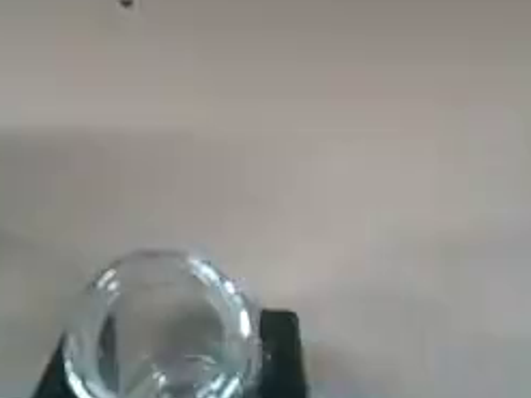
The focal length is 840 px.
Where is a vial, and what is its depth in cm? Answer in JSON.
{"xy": [164, 340], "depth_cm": 13.7}
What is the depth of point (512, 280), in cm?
18.4
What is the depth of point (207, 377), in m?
0.135
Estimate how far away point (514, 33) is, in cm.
21.1
